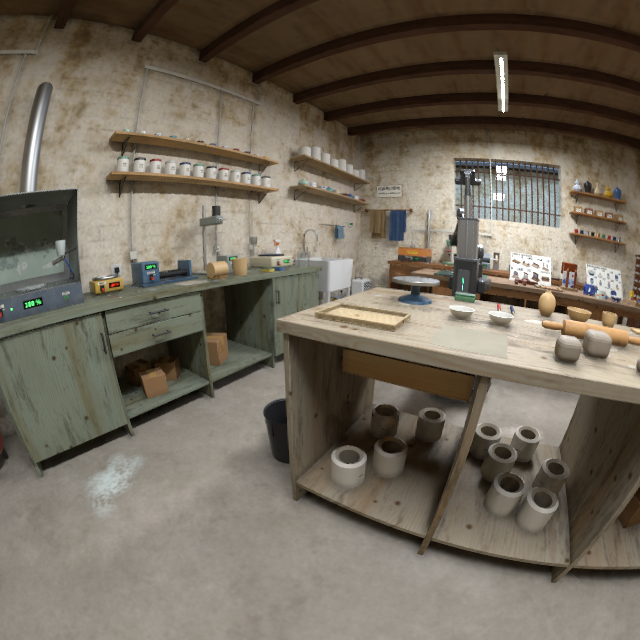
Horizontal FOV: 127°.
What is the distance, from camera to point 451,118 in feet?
9.958

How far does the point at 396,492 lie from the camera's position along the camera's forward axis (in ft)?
3.184

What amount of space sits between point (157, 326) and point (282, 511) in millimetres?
1180

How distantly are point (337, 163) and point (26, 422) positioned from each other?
4.083 meters

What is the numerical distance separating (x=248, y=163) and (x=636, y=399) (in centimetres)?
314.6

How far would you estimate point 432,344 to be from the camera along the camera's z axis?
0.664 meters

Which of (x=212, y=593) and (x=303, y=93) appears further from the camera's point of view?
(x=303, y=93)

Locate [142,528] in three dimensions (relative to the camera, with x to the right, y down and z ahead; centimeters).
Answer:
(-73.5, 86.3, 81.1)

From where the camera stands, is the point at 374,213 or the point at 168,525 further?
the point at 374,213

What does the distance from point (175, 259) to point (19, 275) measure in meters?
1.267

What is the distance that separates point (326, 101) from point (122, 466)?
13.868ft

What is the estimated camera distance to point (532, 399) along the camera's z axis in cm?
175.9

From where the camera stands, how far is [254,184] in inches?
99.56

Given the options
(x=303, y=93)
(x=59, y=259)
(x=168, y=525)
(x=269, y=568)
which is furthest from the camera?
(x=303, y=93)

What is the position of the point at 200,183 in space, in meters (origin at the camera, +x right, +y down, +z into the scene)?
(-1.006, -1.149, 2.098)

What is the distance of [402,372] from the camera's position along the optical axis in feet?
3.442

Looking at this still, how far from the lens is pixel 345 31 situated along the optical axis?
1.562 metres

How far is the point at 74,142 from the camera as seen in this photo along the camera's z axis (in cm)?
116.9

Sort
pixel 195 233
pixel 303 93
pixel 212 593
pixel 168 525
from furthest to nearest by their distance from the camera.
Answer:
pixel 303 93, pixel 195 233, pixel 168 525, pixel 212 593

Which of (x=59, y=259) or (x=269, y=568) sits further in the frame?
(x=59, y=259)

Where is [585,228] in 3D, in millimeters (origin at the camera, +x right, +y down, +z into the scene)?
(3778, -1302, 2714)

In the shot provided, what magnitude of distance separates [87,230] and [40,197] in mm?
531

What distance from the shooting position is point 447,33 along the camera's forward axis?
4.503ft
